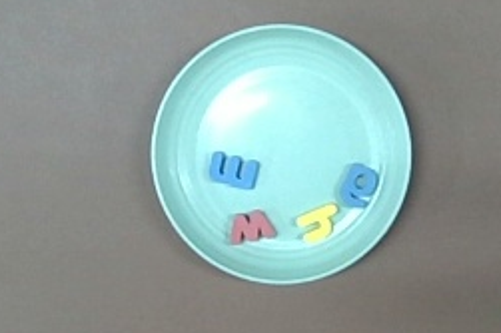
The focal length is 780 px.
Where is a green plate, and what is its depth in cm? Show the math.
Pixel: (280, 152)
Endpoints: (281, 24), (281, 284)
Span in the image = 284 - 24 = 260 px
Real span ≈ 19.9 cm
Distance = focal length × real span / span in the image = 780 × 19.9 / 260 = 59.7 cm
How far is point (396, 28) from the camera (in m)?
0.600
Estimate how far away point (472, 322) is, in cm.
63.0
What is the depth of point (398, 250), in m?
0.624
